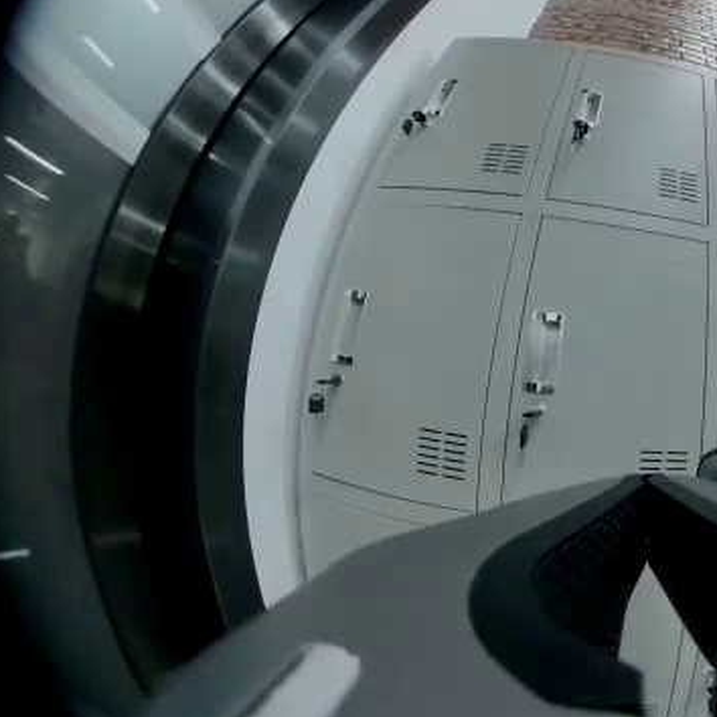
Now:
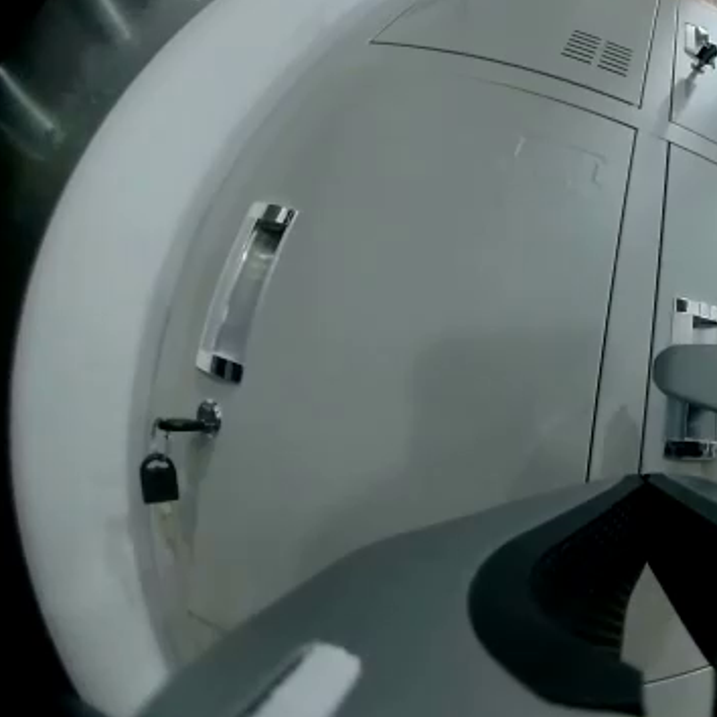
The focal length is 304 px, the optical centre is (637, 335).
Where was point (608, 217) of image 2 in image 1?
[500, 276]
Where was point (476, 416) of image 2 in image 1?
[442, 371]
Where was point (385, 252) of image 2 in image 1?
[406, 308]
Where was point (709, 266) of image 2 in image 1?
[558, 291]
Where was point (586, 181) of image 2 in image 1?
[490, 257]
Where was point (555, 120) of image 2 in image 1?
[475, 224]
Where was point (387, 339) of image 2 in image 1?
[409, 343]
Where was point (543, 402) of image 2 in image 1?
[468, 365]
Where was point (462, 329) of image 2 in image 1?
[437, 337]
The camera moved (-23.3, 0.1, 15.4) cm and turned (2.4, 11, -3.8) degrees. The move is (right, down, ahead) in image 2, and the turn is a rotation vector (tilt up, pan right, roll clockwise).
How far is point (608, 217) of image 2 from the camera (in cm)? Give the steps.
Same point in image 1: (500, 276)
Lens distortion: too large to triangulate
Depth ≈ 20.0 cm
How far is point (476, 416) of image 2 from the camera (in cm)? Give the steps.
Same point in image 1: (442, 371)
Lens distortion: too large to triangulate
Depth ≈ 14.3 cm
